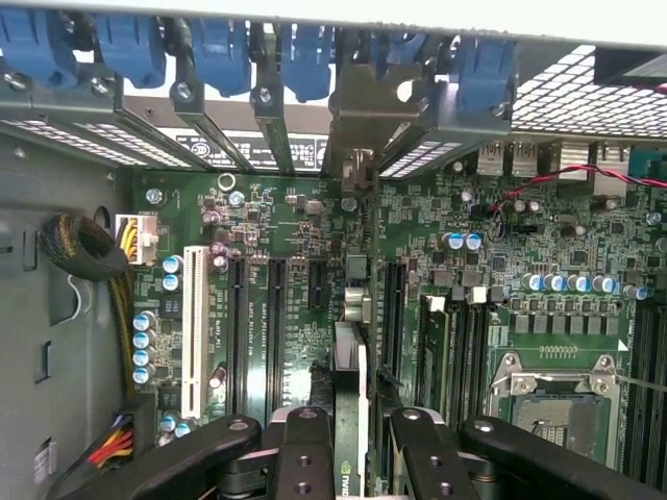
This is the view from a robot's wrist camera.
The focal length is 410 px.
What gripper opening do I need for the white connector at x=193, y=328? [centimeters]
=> 1.2 cm
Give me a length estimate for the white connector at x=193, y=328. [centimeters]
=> 8.5 cm
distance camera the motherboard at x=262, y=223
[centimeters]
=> 21.4 cm
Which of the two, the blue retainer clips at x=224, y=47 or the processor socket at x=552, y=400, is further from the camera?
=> The processor socket
